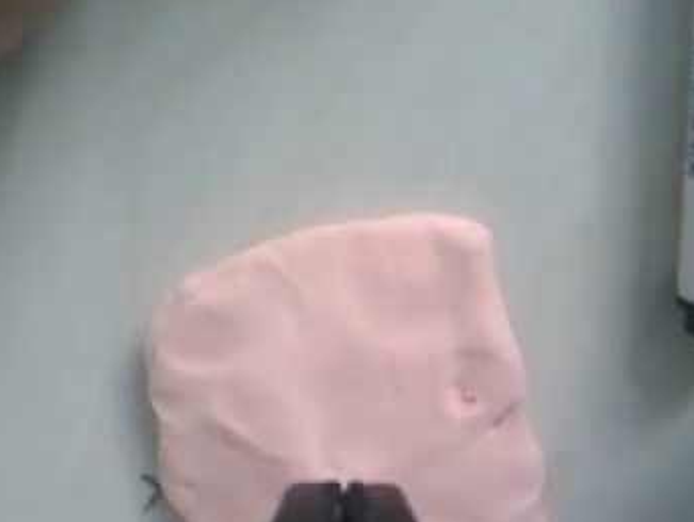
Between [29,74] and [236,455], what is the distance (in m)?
0.069

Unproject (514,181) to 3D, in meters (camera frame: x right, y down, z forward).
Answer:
(0.027, -0.013, 0.162)

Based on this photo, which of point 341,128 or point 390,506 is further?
point 341,128

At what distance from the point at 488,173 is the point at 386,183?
16 millimetres

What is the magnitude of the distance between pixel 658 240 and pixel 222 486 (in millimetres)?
82

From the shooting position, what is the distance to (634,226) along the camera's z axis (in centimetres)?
16.4

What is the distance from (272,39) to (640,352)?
0.080 metres

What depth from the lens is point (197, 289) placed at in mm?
158

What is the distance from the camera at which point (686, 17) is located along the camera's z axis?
0.513 feet

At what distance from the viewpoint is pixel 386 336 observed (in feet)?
0.520

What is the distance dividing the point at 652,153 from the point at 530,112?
2.1cm

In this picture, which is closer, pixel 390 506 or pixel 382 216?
pixel 390 506

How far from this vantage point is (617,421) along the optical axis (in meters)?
0.172

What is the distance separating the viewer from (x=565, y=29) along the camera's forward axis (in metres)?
0.157

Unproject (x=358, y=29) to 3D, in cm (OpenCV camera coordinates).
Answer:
(0.2, -3.6, 15.7)

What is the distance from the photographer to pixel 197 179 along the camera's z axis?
0.162 meters

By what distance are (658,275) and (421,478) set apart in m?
0.052

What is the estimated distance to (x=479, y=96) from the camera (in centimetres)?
15.9

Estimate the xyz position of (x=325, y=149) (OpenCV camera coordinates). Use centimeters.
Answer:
(-0.3, -1.8, 16.1)

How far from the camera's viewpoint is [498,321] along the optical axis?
0.160 m
